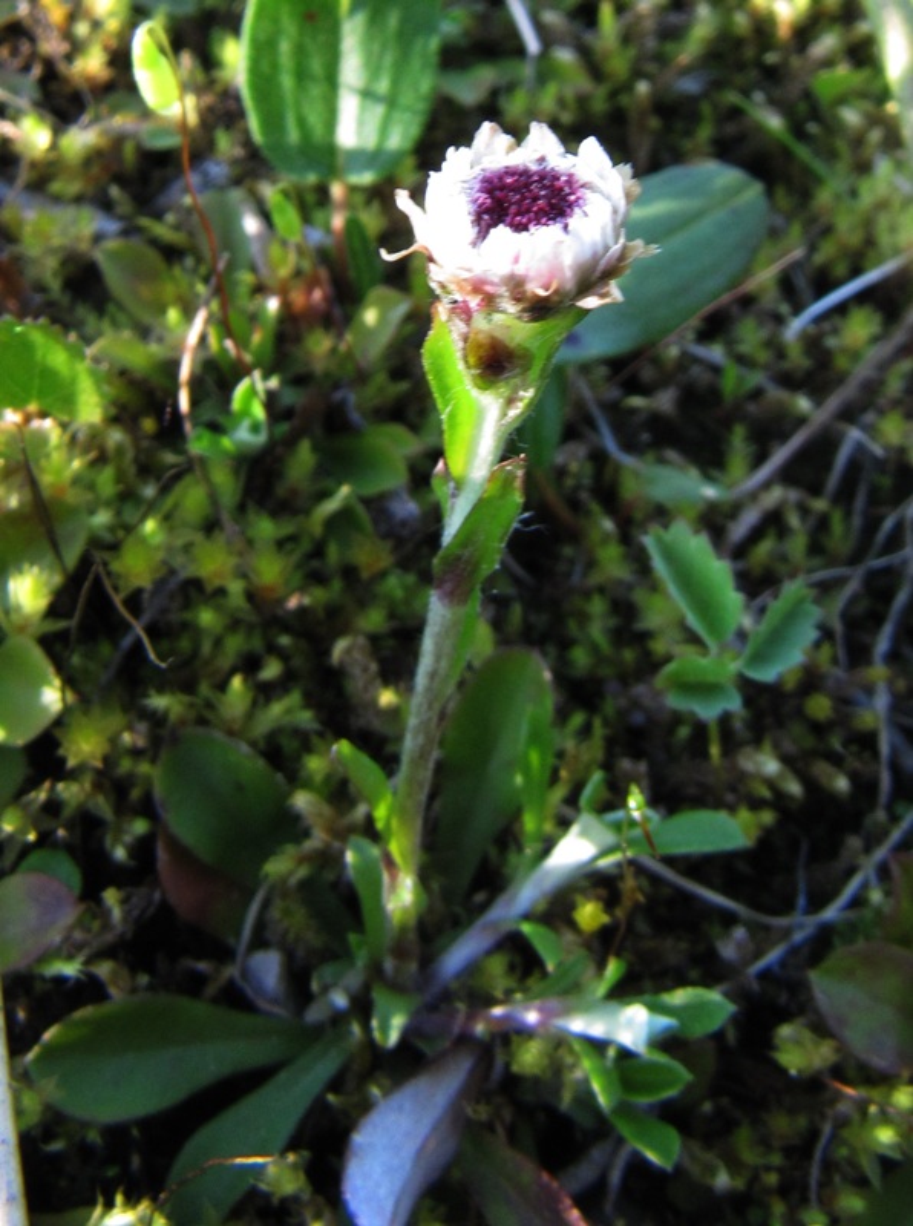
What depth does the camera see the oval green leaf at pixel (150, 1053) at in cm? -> about 12.0 centimetres
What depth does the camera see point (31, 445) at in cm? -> about 13.1 centimetres
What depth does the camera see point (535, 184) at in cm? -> about 9.8 centimetres
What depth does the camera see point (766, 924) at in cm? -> about 13.6 centimetres
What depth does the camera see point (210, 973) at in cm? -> about 12.8 centimetres
